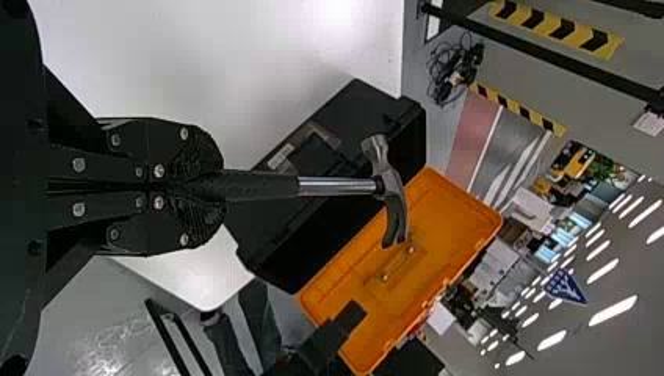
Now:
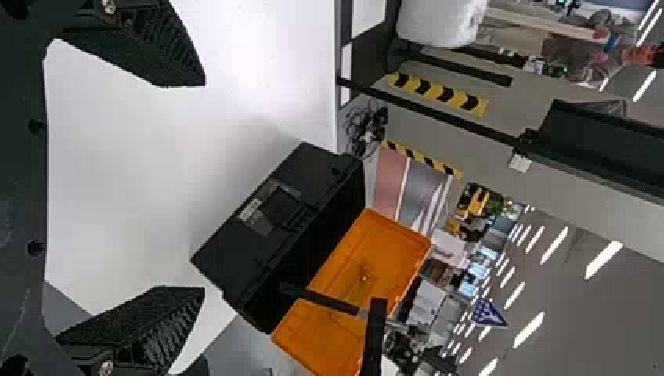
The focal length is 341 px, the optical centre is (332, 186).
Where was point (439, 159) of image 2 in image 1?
[538, 110]
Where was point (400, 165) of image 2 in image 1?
[489, 113]
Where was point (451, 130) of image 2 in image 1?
[561, 76]
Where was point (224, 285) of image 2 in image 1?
[240, 239]
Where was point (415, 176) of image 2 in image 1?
[506, 127]
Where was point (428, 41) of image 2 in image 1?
out of view
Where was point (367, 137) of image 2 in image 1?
[453, 78]
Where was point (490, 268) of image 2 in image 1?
[578, 237]
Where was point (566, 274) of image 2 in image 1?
out of view
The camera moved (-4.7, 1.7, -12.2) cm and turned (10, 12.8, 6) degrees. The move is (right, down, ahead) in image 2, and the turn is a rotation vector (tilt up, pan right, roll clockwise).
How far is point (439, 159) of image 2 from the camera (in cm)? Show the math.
Match in image 1: (538, 110)
Lens distortion: small
Without the rotation = (538, 110) rotated by (-10, -12.8, -6) degrees = (437, 160)
Shift in x = 437 - 439 = -2 px, too small to triangulate
Depth by eye ≈ 288.2 cm
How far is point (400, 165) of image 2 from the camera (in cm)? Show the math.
Match in image 1: (489, 113)
Lens distortion: small
Without the rotation = (489, 113) rotated by (-10, -12.8, -6) degrees = (397, 166)
Shift in x = 397 - 400 = -3 px, too small to triangulate
Depth by eye ≈ 404.9 cm
